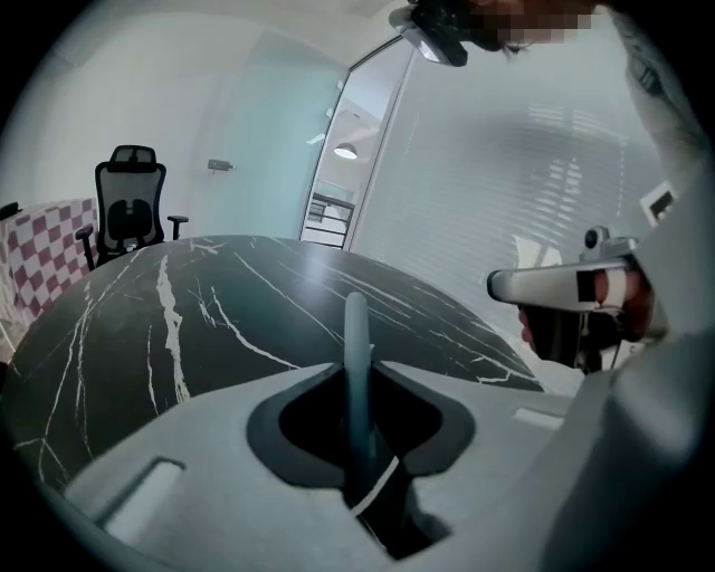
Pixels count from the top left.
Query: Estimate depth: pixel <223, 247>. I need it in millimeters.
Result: 325 mm
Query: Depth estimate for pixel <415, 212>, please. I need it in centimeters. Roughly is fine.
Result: 60 cm
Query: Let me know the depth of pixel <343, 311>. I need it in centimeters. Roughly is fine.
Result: 25 cm
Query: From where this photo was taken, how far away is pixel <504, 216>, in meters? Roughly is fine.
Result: 0.37 m
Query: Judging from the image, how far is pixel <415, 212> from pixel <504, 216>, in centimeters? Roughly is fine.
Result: 31 cm
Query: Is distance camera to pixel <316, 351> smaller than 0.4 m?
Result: yes
